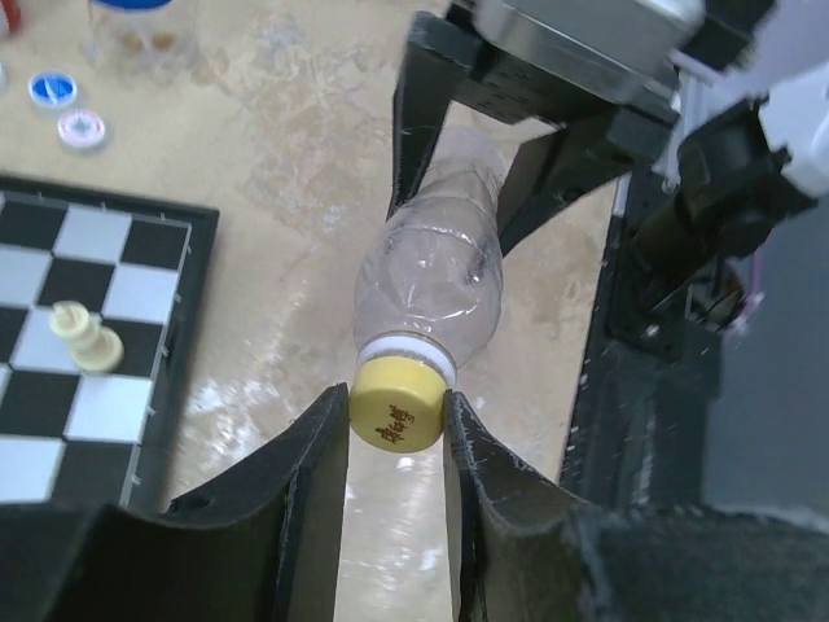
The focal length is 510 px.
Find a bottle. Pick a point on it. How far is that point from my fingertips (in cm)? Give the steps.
Where the fingertips would meet: at (394, 398), depth ≈ 14.8 cm
Bottle: at (430, 279), depth ≈ 16.7 cm
Forward = object depth − fingertip depth = 16.7 − 14.8 = 1.9 cm
Right of the fingertips ≈ 1.1 cm
Down from the fingertips ≈ -3.6 cm
Distance = √(forward² + right² + down²) = √(1.9² + 1.1² + (-3.6)²) = 4.2 cm
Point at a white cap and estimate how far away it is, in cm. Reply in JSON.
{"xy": [82, 128], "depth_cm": 34.8}
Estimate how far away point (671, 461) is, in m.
0.381
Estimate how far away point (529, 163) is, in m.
0.228
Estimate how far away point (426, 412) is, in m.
0.140
